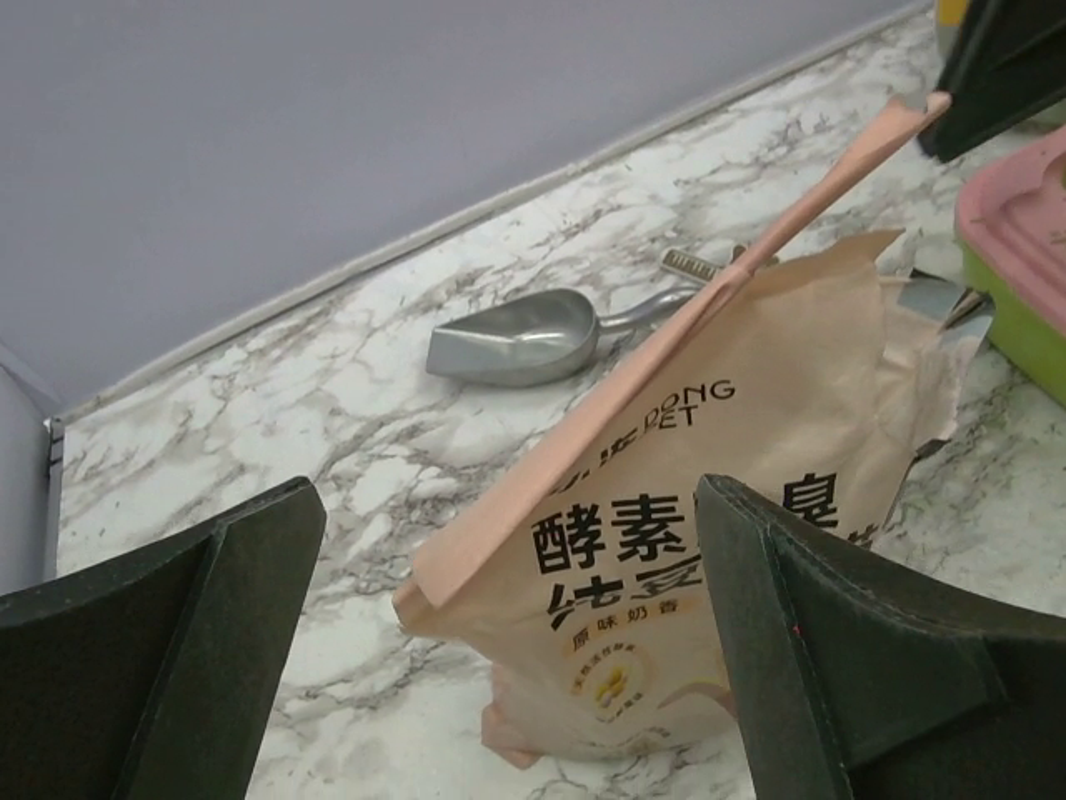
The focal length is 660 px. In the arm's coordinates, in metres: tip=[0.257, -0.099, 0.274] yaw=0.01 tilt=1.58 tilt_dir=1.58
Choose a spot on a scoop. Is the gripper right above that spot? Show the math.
Scoop: at (535, 340)
Where the gripper would land: (523, 523)
Offset right in the picture ≈ -0.049 m
Offset up in the picture ≈ 0.318 m
Picture right, in the arm's axes = (cos(yaw), sin(yaw)) = (cos(0.01), sin(0.01)) = (1.000, 0.010)
Picture up, in the arm's axes = (-sin(yaw), cos(yaw)) = (-0.010, 1.000)
Move = offset right · picture right + offset up · picture up = -0.049 · (1.000, 0.010) + 0.318 · (-0.010, 1.000) = (-0.052, 0.318) m
New position = tip + move = (0.257, -0.099) + (-0.052, 0.318) = (0.205, 0.219) m
Length of the move = √((-0.052)² + 0.318²) = 0.322 m
Lined up (within 0.02 m)? 0.322 ≥ 0.02, so no
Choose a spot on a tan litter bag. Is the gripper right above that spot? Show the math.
Tan litter bag: at (797, 382)
Where the gripper would land: (523, 523)
Offset right in the picture ≈ 0.078 m
Offset up in the picture ≈ 0.049 m
Picture right, in the arm's axes = (cos(yaw), sin(yaw)) = (cos(0.01), sin(0.01)) = (1.000, 0.010)
Picture up, in the arm's axes = (-sin(yaw), cos(yaw)) = (-0.010, 1.000)
Move = offset right · picture right + offset up · picture up = 0.078 · (1.000, 0.010) + 0.049 · (-0.010, 1.000) = (0.078, 0.050) m
New position = tip + move = (0.257, -0.099) + (0.078, 0.050) = (0.335, -0.049) m
Length of the move = √(0.078² + 0.050²) = 0.093 m
Lined up (within 0.02 m)? 0.093 ≥ 0.02, so no
